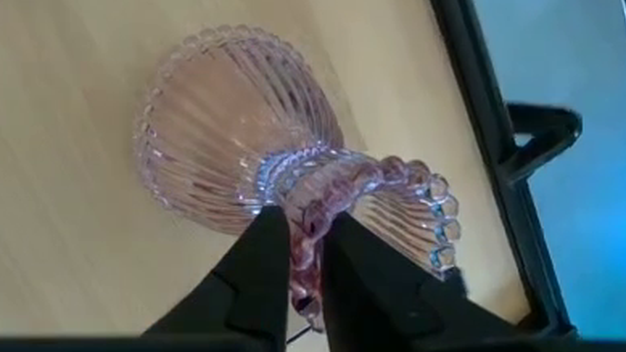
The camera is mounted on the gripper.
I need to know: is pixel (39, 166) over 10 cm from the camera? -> yes
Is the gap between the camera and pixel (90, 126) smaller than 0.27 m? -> yes
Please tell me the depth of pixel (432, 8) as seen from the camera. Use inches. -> It's 14.9 in away.
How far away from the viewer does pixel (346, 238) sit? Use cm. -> It's 9.1 cm away.
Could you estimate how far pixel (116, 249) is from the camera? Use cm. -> 17.7 cm or so.
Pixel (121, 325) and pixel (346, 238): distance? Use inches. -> My estimate is 4.9 in.
